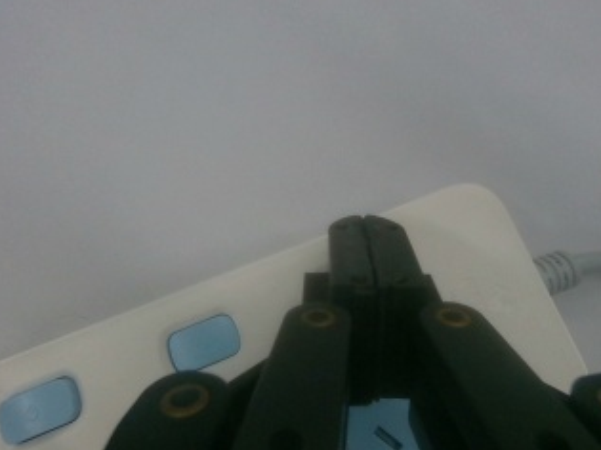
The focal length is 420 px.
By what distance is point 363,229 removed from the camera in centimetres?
9.6

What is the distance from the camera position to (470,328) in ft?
0.222

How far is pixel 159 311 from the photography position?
112 mm

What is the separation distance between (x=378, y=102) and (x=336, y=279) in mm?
101

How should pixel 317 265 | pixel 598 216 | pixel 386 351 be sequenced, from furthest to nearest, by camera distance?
pixel 598 216
pixel 317 265
pixel 386 351

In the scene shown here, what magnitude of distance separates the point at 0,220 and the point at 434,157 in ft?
0.511

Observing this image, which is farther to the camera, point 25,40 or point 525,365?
point 25,40

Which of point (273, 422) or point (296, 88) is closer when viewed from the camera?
point (273, 422)

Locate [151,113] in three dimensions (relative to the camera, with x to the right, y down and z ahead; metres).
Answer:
(-0.055, -0.042, 0.158)

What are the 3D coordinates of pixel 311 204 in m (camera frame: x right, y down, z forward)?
(0.004, -0.007, 0.150)

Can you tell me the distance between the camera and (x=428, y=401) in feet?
0.228

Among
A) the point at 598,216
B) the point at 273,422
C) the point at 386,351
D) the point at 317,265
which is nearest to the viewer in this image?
the point at 273,422

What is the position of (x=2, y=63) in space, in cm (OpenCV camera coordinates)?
(-11.2, -6.1, 16.2)

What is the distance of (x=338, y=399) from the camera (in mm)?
55

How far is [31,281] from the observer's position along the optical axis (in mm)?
144

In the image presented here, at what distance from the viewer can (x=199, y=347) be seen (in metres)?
0.109

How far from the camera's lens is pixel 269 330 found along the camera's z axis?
0.360ft

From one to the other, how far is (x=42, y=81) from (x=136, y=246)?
2.97 inches

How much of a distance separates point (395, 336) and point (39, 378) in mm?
91

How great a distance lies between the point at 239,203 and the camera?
0.150 metres

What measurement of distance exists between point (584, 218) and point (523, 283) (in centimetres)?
5.9

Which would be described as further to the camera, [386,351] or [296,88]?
[296,88]
